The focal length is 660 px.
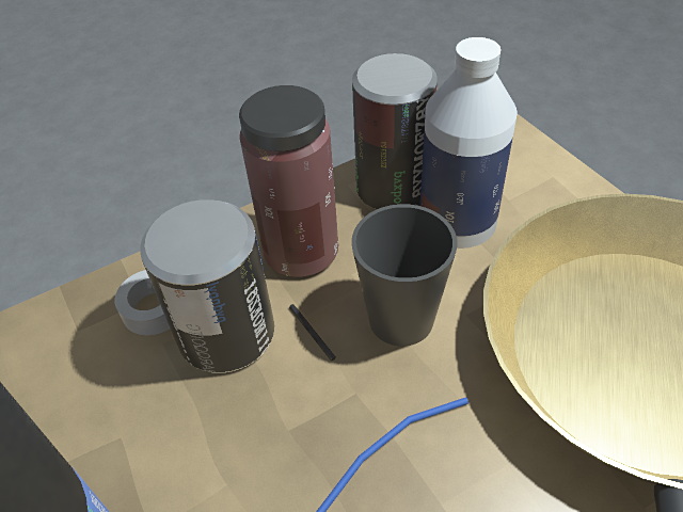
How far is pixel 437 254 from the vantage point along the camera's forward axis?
1.544 ft

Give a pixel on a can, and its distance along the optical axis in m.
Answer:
(210, 284), 0.405 m

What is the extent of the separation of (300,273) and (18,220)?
5.386 feet

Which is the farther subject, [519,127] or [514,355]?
[519,127]

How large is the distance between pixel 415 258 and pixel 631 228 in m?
0.181

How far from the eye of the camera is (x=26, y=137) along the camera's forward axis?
215.9cm

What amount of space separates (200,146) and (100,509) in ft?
6.189

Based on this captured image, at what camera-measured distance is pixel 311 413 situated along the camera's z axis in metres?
0.458

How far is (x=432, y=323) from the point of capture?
488 millimetres

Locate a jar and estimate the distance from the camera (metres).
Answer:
[290, 178], 0.453 metres

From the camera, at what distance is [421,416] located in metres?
0.447

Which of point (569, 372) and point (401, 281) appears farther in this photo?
point (569, 372)

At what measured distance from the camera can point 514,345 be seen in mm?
482

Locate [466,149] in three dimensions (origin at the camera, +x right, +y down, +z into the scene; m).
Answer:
(0.090, -0.076, 0.474)

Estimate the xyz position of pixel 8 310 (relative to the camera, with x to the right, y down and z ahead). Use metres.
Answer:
(-0.268, 0.044, 0.531)

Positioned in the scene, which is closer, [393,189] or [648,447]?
[648,447]

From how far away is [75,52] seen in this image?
2490 millimetres

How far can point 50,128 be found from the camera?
2183 mm

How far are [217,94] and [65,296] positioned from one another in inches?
72.33
